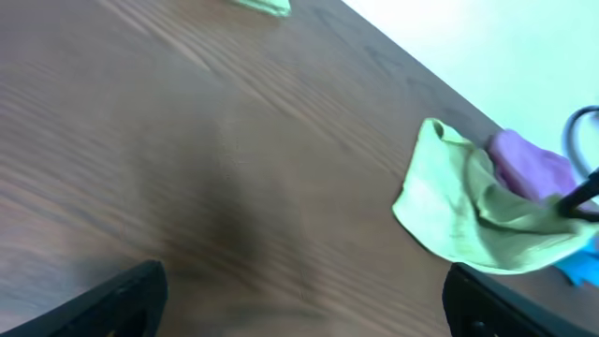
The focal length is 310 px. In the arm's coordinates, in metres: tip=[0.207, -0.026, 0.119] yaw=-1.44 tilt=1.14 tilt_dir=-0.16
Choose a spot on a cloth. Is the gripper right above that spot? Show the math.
Cloth: at (488, 229)
Going straight down, the gripper lands at: (184, 323)
Error right in the picture ≈ 0.364 m
Error up in the picture ≈ 0.137 m
Picture right, in the arm's axes = (cos(yaw), sin(yaw)) = (cos(-1.44), sin(-1.44)) = (0.130, -0.991)
Picture up, in the arm's axes = (-sin(yaw), cos(yaw)) = (0.991, 0.130)
Move = error right · picture right + error up · picture up = 0.364 · (0.130, -0.991) + 0.137 · (0.991, 0.130) = (0.183, -0.343) m
New position = tip + move = (0.207, -0.026) + (0.183, -0.343) = (0.390, -0.369) m
Distance to move = √(0.183² + (-0.343)²) = 0.389 m
Lined up (within 0.02 m)? 0.389 ≥ 0.02, so no
